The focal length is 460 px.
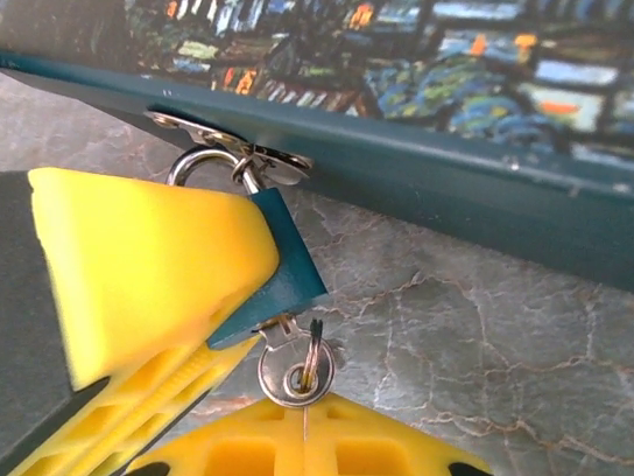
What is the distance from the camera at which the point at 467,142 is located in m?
0.052

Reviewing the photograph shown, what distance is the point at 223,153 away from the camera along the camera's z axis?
0.318 feet

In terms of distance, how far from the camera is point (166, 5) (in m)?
0.081

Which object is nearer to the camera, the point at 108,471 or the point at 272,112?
the point at 272,112

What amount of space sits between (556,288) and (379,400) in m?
0.056

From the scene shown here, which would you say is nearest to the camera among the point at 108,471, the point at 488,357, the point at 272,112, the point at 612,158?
the point at 612,158

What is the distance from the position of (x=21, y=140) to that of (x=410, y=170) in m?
0.277

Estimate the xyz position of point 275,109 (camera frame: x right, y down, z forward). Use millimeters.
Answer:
(-6, -19, 68)

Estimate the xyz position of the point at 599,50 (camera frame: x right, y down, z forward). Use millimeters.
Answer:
(29, -19, 46)

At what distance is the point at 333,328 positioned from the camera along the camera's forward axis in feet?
0.457

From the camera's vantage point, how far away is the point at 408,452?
6.8 centimetres

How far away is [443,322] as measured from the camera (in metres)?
0.123

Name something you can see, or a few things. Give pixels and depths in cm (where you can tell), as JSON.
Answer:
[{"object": "key", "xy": [296, 372]}, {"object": "hasp", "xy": [276, 161], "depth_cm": 9.6}, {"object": "teal padlock", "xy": [289, 266], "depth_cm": 8.5}]

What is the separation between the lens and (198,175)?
0.592 ft

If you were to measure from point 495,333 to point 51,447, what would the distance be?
0.099 m

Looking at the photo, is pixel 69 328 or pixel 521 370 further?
pixel 521 370

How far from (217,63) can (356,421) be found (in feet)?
0.208

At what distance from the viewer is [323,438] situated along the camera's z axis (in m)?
0.071
